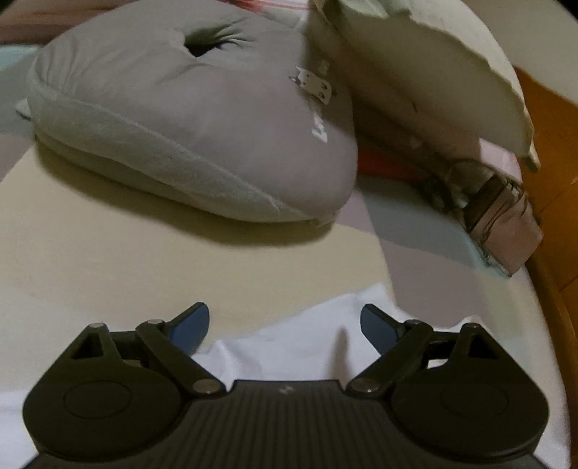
Which of these is closer to the viewer: the spot at pixel (158, 356) or the spot at pixel (282, 229)?
the spot at pixel (158, 356)
Depth reading at the spot at pixel (288, 294)?
0.179 meters
The spot at pixel (158, 356) and the spot at pixel (329, 180): distance?
0.170 meters
How do the spot at pixel (134, 117) and the spot at pixel (256, 158) compare, which is closer to the camera?
the spot at pixel (134, 117)
camera to the spot at pixel (320, 338) distance pls
0.167 meters
Depth to the spot at pixel (329, 180), please.
0.200 meters
So how far is the spot at pixel (320, 338) from the spot at pixel (288, 294)?
0.036 meters
